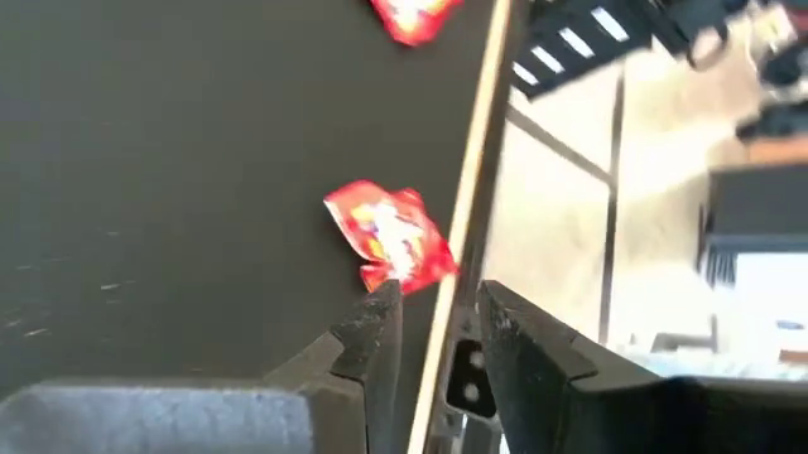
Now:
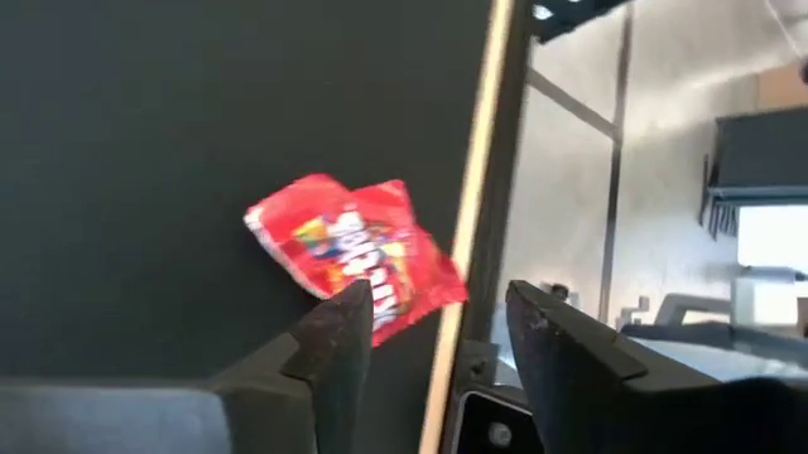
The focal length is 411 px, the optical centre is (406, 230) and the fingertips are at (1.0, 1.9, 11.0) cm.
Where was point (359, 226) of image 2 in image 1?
[391, 214]
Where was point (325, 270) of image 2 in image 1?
[369, 240]
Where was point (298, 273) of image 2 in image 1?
[354, 241]
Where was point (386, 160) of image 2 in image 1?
[405, 174]
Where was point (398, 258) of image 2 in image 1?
[415, 238]
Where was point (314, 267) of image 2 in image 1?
[364, 238]
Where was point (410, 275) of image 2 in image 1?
[422, 250]
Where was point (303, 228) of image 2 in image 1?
[358, 212]
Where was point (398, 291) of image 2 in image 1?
[414, 260]
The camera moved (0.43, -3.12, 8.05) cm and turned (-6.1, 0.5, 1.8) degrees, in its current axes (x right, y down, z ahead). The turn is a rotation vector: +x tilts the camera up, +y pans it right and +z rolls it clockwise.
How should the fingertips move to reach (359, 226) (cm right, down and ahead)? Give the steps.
Same point in image 1: (391, 214)
Lens distortion: small
Corrected for the turn = (391, 214) rotated by (6.1, -0.5, -1.8) degrees = (386, 170)
Disparity in y = 170 − 226 = -56 px
Pixels from centre = 170 − 230 = -60 px
Depth = (focal length × move down − pixels from centre × move ahead) / disparity = (411 × (-3.12) − (-60) × 8.05) / (-56) = (-1282.32 − (-483)) / (-56) = -799.32 / (-56) = 14.3 cm
Right of the camera = (x − centre x) × depth / focal length = (359 − 406) × 14.3 / 411 = -1.6 cm
Down from the camera = (y − centre y) × depth / focal length = (226 − 230) × 14.3 / 411 = -0.1 cm
From the fingertips = (right, down, depth) − fingertips = (-1.6, -0.1, 14.3) − (1.0, 1.9, 11.0) = (-2.6, -2.0, 3.3) cm
Would closing now pinch that exact spot? no
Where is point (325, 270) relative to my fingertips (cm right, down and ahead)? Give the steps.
Same point in image 1: (369, 240)
Lens distortion: small
Corrected for the turn = (369, 240) rotated by (6.1, -0.5, -1.8) degrees = (365, 197)
Disparity in y = 197 − 270 = -73 px
Pixels from centre = 197 − 230 = -33 px
Depth = (focal length × move down − pixels from centre × move ahead) / disparity = (411 × (-3.12) − (-33) × 8.05) / (-73) = (-1282.32 − (-265.65)) / (-73) = -1016.67 / (-73) = 13.9 cm
Right of the camera = (x − centre x) × depth / focal length = (325 − 406) × 13.9 / 411 = -2.7 cm
Down from the camera = (y − centre y) × depth / focal length = (270 − 230) × 13.9 / 411 = 1.4 cm
From the fingertips = (right, down, depth) − fingertips = (-2.7, 1.4, 13.9) − (1.0, 1.9, 11.0) = (-3.7, -0.5, 2.9) cm
Would closing now pinch that exact spot? no
